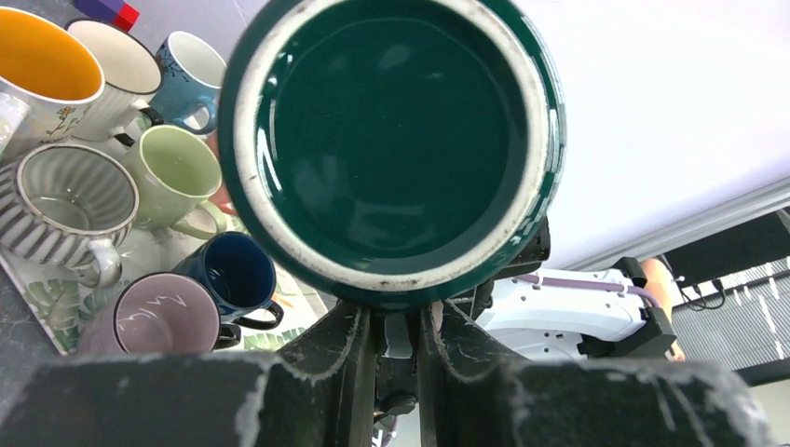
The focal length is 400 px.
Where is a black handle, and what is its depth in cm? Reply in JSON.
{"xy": [262, 325], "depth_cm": 46.1}
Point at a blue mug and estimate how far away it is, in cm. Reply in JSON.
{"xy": [190, 60], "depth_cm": 49.9}
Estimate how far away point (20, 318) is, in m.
0.331
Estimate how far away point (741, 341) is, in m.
2.103
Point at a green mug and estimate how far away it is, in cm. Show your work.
Pixel: (171, 165)
Endpoints: (161, 126), (185, 234)
Span in the image = √((185 − 161)² + (234 − 126)²) = 111 px
Real span ≈ 12.1 cm
Distance from the camera = focal length × real span / span in the image = 400 × 12.1 / 111 = 43.6 cm
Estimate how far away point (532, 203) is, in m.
0.087
